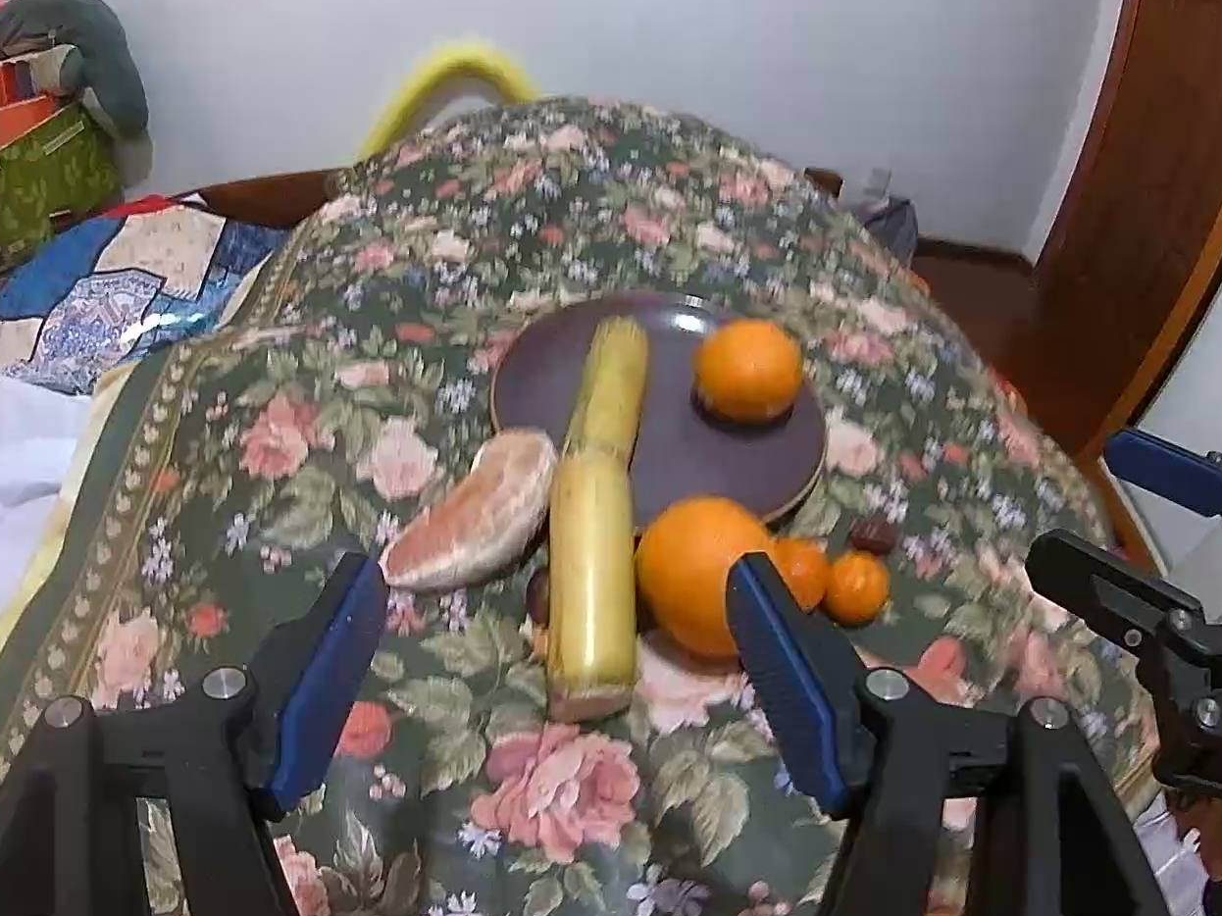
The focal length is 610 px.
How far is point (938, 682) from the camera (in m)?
0.219
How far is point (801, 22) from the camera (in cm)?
125.5
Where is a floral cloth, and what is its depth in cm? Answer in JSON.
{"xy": [559, 807], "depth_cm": 18.2}
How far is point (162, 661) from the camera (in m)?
0.204
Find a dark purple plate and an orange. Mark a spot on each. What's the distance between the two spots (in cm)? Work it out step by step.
Dark purple plate: at (731, 451), depth ≈ 33.1 cm
Orange: at (746, 370), depth ≈ 32.2 cm
Difference across the image ≈ 4.6 cm
Depth difference = 33.1 - 32.2 = 0.9 cm
Total distance = √(difference across the image² + depth difference²) = √(4.6² + 0.9²) = 4.7 cm
